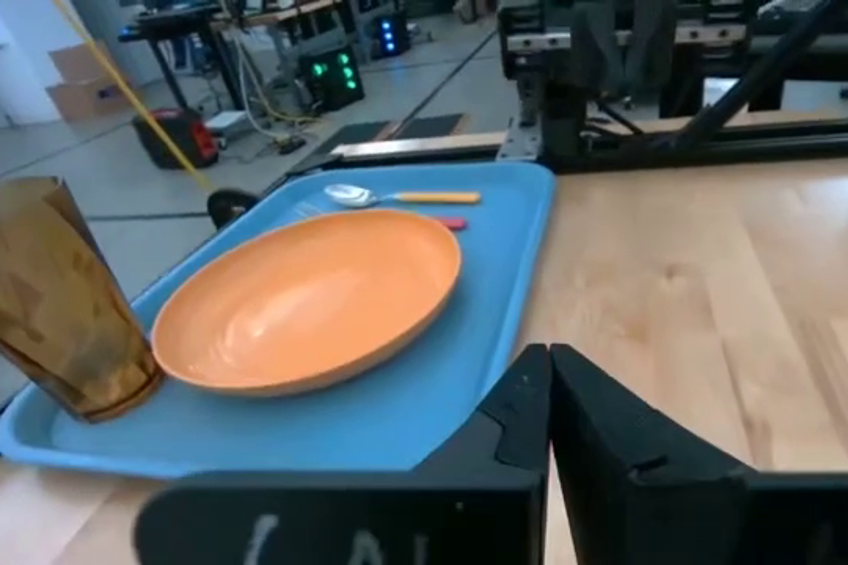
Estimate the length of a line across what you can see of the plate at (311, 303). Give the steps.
True span ~ 23.9 cm
Edge pixels: (157, 356), (460, 255)
Apparent span = sqrt((460 - 157)**2 + (356 - 255)**2) = 319 px
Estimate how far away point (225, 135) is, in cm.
420.4
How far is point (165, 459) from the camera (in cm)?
32.7
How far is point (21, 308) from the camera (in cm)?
30.7
